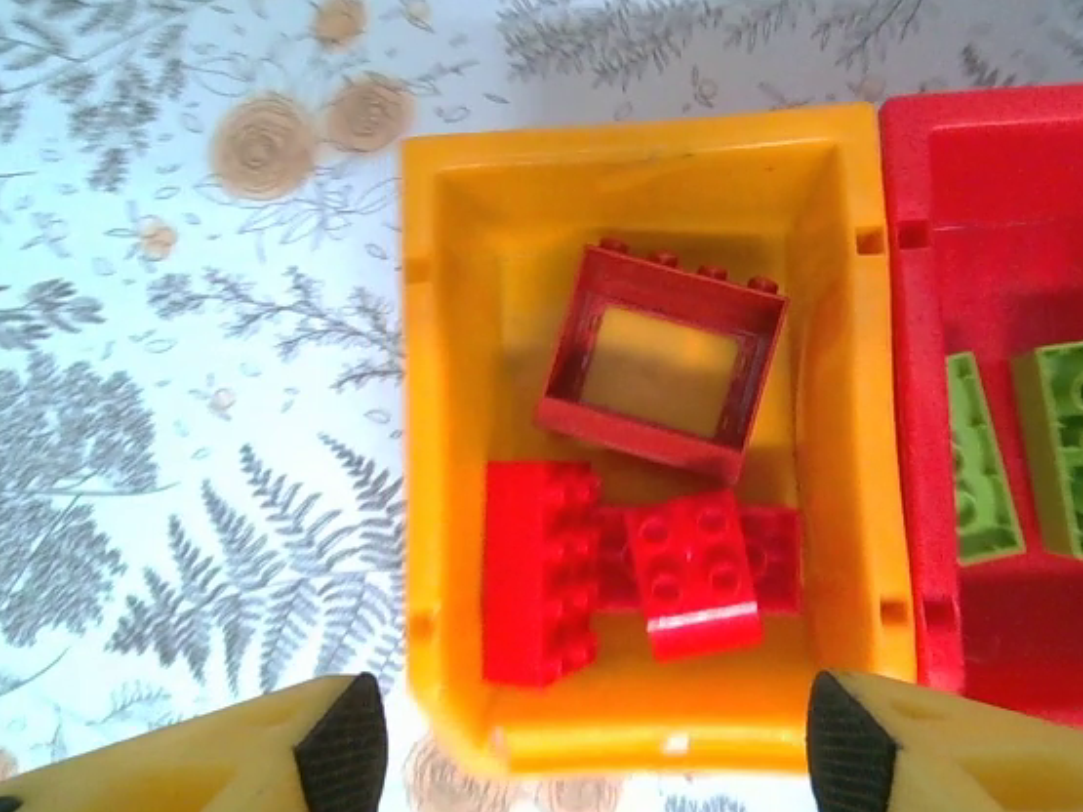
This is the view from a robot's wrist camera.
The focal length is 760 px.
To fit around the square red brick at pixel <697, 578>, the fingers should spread three centimetres.
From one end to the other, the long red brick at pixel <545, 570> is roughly six centimetres.
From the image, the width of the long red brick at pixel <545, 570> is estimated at four centimetres.
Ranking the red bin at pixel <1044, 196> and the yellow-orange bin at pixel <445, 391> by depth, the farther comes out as the red bin.
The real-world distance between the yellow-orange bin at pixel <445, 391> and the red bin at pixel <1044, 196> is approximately nineteen centimetres.
